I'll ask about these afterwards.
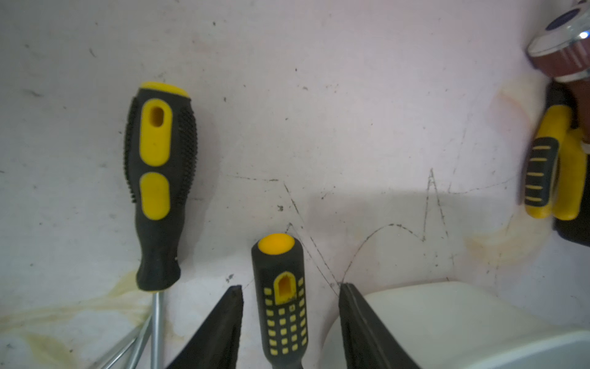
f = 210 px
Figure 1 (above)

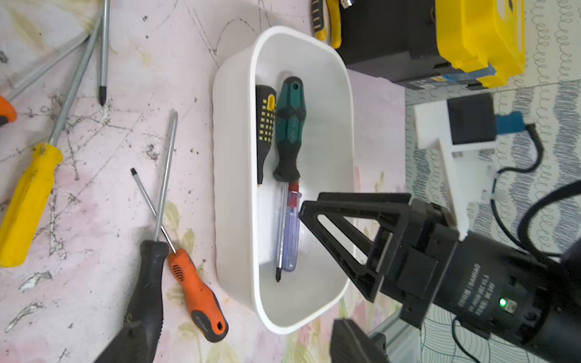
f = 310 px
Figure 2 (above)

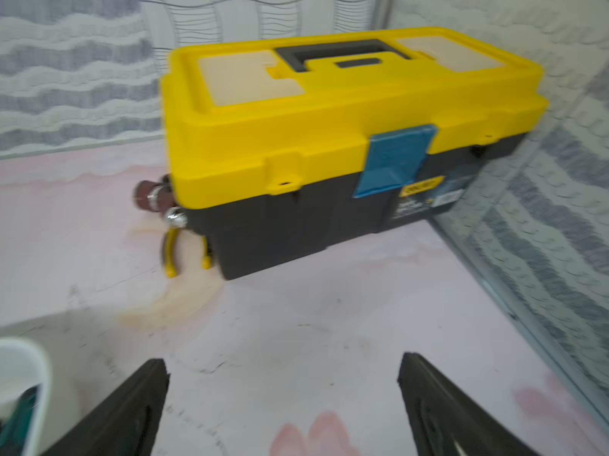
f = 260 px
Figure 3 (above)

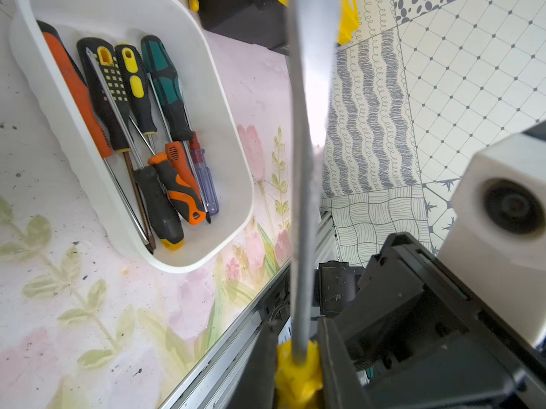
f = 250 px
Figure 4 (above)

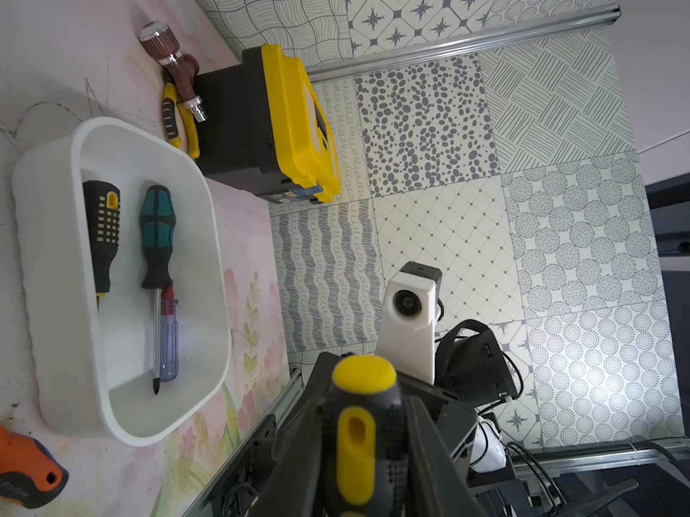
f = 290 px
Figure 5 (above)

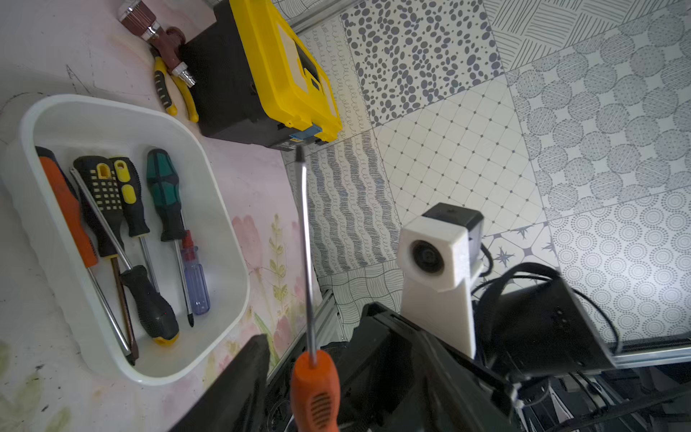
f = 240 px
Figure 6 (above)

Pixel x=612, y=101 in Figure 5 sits 69 cm from the camera.
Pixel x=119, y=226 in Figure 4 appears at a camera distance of 21 cm.
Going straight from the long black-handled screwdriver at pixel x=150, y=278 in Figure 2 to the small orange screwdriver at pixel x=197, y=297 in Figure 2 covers 5 cm.
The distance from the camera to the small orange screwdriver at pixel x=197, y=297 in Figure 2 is 25 cm.
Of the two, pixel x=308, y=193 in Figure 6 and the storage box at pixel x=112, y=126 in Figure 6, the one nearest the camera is the storage box at pixel x=112, y=126 in Figure 6.
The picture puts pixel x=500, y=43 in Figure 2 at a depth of 40 cm.
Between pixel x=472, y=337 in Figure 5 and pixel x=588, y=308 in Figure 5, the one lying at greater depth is pixel x=588, y=308 in Figure 5.
